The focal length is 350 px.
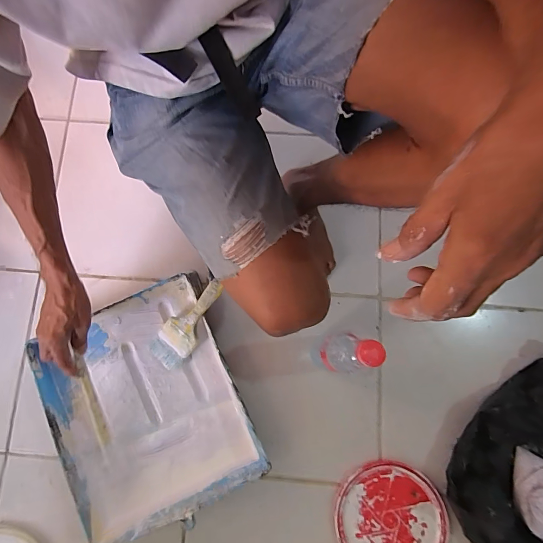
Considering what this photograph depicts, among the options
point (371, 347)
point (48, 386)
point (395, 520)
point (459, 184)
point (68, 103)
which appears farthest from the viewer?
point (68, 103)

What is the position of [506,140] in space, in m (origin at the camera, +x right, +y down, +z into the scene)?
(0.109, -0.061, 0.178)

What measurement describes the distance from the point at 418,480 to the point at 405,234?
1.799 feet

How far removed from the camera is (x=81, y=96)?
0.691 meters

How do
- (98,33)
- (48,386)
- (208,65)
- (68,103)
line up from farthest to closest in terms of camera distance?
(68,103) > (48,386) > (208,65) > (98,33)

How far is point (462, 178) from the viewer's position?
19.6 cm

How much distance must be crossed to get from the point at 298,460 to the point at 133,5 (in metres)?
0.635

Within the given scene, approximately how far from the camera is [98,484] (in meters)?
0.524

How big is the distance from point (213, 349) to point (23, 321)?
35.8 cm

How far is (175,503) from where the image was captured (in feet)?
1.717

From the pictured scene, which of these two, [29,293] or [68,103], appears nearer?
[29,293]

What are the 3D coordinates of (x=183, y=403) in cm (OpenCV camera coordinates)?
(-15.2, 22.5, 57.8)

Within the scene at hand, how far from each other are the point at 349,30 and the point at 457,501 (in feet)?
2.145

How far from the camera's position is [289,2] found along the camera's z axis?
1.286ft

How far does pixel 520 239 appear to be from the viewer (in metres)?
0.180

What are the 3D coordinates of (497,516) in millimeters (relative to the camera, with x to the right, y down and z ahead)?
(325, 359, 548)

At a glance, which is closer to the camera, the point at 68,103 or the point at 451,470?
the point at 451,470

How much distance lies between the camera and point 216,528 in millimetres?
597

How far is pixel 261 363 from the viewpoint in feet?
2.029

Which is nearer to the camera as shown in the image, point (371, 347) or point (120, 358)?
point (371, 347)

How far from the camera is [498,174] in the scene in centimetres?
18.1

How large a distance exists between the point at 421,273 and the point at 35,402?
65.3 cm

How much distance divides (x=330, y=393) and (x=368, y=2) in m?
0.538
